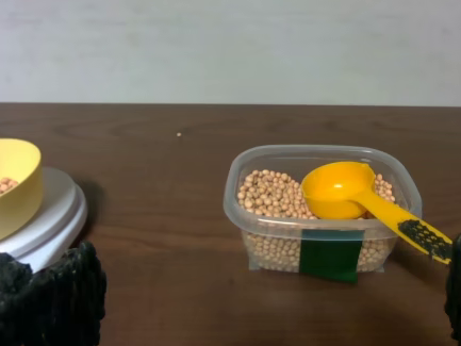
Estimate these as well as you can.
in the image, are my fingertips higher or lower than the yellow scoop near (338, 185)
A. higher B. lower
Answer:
B.
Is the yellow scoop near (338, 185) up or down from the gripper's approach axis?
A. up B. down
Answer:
B.
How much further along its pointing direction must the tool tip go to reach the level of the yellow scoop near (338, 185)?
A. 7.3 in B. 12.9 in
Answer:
A.
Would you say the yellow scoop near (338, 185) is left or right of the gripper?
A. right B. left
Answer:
A.
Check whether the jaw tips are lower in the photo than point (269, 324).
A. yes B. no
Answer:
B.
